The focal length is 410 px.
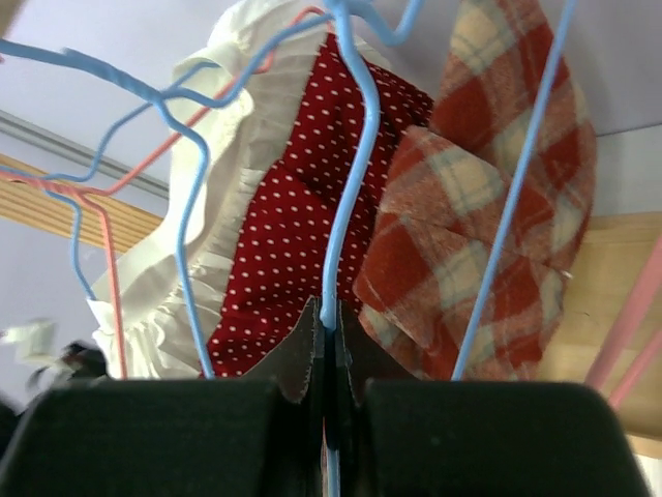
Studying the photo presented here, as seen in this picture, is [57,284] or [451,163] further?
[57,284]

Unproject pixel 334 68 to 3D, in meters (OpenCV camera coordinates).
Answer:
(-0.001, -0.160, 0.350)

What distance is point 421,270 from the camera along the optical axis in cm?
28.6

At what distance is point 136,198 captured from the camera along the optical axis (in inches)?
35.98

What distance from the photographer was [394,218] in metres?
0.278

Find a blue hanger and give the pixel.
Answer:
(348,186)

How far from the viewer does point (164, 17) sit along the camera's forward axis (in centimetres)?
43.9

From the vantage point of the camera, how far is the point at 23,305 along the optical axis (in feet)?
2.467

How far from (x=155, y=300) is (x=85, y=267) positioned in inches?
25.35

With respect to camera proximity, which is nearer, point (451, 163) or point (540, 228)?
point (451, 163)

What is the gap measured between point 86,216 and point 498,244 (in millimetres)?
351

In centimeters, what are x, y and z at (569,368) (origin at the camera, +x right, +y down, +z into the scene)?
(26.7, 13.1, 45.7)

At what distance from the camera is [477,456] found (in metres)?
0.030

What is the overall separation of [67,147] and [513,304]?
856mm

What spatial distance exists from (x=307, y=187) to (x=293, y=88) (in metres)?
0.093

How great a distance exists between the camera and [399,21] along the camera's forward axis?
39.4 centimetres

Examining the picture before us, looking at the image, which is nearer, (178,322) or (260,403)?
(260,403)

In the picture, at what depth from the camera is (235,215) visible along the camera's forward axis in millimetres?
334
